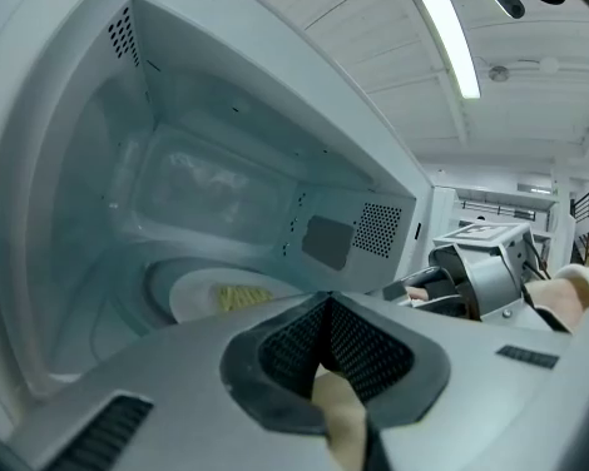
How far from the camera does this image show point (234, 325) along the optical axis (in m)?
0.079

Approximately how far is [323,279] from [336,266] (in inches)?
1.39

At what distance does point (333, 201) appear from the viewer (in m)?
0.314

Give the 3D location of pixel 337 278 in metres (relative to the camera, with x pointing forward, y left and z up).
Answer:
(0.286, -0.065, -0.068)

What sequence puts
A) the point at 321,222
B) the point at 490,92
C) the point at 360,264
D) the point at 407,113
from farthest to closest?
the point at 407,113 → the point at 490,92 → the point at 321,222 → the point at 360,264

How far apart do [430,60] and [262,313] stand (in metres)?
2.305

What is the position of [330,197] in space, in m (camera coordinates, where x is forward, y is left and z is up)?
(0.321, -0.062, 0.066)

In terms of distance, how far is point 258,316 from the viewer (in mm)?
85

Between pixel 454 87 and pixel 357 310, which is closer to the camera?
pixel 357 310

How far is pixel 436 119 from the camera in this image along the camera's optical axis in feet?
6.312

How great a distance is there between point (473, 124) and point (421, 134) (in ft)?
3.021

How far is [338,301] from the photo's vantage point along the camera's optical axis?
9.8 cm

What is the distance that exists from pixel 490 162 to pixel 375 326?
3998mm

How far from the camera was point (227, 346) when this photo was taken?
0.065 metres

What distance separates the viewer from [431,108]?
5.775 ft

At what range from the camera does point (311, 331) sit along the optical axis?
0.313 feet

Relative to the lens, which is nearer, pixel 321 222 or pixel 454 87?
pixel 321 222
